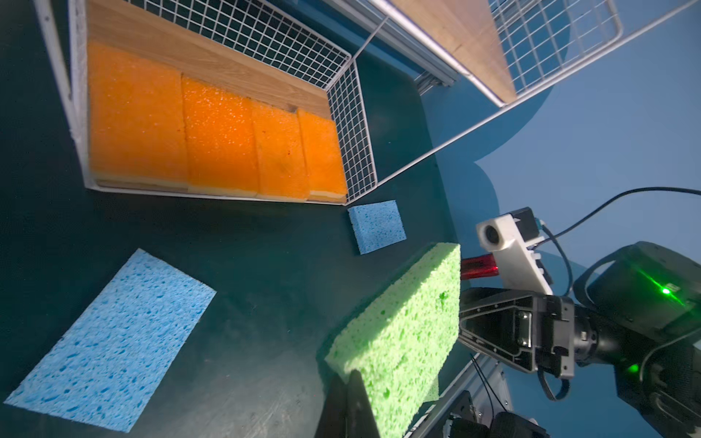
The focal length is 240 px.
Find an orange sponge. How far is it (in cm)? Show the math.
Location: (137, 126)
Edges: (136, 57), (138, 183)
Apparent span = √((138 − 136)² + (183 − 57)²) = 126 px
Real span ≈ 11.5 cm
Depth = focal length × real span ÷ apparent span = 240 × 11.5 ÷ 126 = 21.9 cm
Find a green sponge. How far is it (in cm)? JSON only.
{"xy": [395, 342], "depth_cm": 11.0}
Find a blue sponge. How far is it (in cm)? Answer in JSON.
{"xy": [93, 382], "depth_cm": 18.7}
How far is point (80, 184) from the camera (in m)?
0.214
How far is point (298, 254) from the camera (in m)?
0.338
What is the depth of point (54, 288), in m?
0.193
